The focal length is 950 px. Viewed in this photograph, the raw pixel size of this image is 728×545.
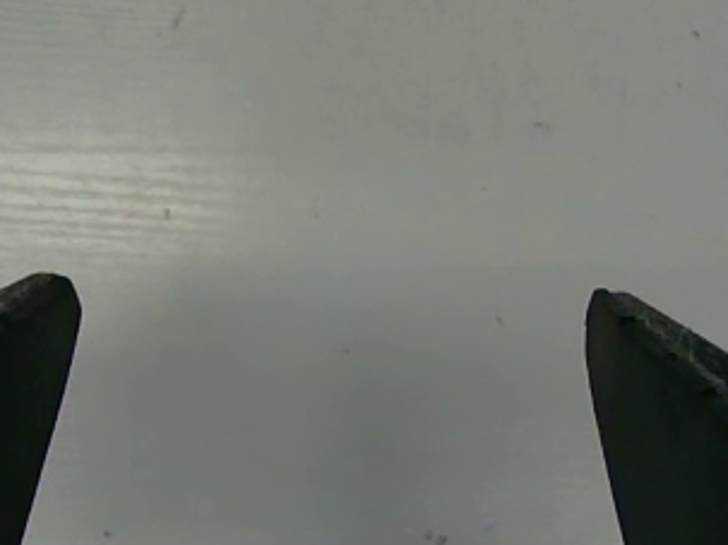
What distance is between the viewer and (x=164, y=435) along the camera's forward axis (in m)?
0.34

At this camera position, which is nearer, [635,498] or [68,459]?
[635,498]

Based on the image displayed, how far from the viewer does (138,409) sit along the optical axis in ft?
1.10

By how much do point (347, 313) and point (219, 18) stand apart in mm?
118

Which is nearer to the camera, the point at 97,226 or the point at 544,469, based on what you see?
the point at 97,226

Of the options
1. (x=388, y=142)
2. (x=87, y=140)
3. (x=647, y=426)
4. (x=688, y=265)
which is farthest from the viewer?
(x=688, y=265)

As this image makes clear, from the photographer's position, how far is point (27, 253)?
328 millimetres

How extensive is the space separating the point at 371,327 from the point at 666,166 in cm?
13.5

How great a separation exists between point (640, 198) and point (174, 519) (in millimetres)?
213

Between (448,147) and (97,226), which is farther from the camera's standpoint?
(448,147)

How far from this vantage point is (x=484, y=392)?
360mm

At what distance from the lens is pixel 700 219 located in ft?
1.24

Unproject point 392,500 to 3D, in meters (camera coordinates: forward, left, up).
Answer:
(0.353, -0.011, -0.083)

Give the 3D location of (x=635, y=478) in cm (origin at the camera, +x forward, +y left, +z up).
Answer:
(12.5, -3.5, -2.7)

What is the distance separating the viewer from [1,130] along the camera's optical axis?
32.5cm

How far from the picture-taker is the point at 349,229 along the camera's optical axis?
35.0 cm

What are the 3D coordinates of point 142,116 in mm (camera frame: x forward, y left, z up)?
(335, 79, 56)

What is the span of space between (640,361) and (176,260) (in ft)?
0.79

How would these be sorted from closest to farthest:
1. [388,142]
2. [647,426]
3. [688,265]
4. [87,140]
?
[647,426] → [87,140] → [388,142] → [688,265]

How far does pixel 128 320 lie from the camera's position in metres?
0.34

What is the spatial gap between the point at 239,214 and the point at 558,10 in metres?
0.15

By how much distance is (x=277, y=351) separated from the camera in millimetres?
345

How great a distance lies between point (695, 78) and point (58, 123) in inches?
9.76
